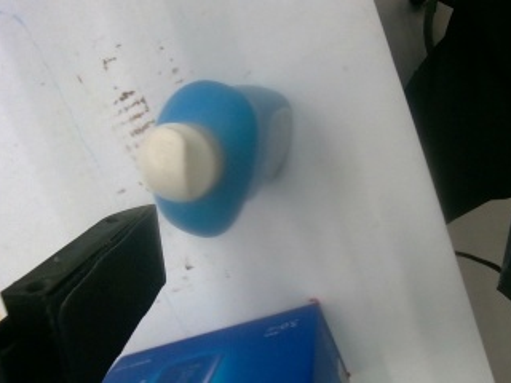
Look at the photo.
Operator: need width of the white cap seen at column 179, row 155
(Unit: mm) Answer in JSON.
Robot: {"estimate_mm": 31}
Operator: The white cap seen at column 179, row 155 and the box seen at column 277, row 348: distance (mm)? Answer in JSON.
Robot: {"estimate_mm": 232}
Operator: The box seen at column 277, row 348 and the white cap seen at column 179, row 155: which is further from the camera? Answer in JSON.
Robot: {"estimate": "box"}
